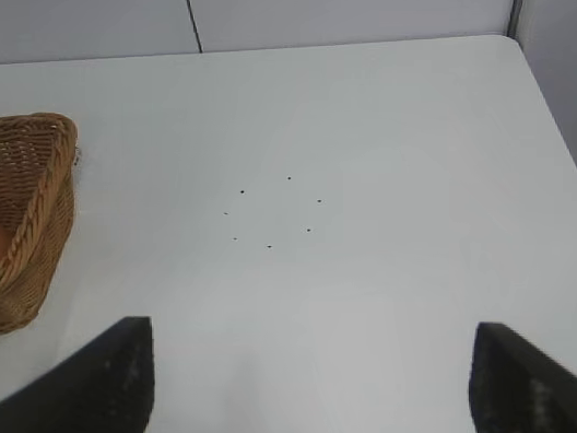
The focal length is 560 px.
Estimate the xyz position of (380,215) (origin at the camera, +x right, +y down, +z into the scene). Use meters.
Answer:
(0.081, 0.000, 0.485)

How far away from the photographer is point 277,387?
382 mm

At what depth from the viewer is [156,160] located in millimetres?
566

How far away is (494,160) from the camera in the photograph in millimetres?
521

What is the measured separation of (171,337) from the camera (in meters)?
0.42

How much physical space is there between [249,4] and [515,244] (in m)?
0.41

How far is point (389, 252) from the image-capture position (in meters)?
0.46

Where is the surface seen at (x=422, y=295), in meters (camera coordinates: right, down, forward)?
(0.102, 0.060, 0.423)

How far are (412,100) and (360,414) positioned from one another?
36.0 centimetres

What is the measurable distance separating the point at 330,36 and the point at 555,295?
42.2 centimetres

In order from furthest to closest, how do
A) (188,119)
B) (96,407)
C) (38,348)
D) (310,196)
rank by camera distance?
(188,119)
(310,196)
(38,348)
(96,407)

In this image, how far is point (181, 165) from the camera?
55.7 cm

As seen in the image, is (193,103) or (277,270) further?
(193,103)

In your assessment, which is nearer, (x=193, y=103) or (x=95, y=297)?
(x=95, y=297)

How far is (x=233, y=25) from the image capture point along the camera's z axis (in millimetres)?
683

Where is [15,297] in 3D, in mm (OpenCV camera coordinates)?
(-192, 58, 409)

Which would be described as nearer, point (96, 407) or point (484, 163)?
point (96, 407)

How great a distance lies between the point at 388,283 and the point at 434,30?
38.7 centimetres

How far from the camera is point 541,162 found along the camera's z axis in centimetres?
51.4

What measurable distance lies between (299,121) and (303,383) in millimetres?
298

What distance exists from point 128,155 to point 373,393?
0.35 meters

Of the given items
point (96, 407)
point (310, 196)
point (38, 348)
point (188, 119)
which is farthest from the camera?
point (188, 119)

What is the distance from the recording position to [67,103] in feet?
2.14
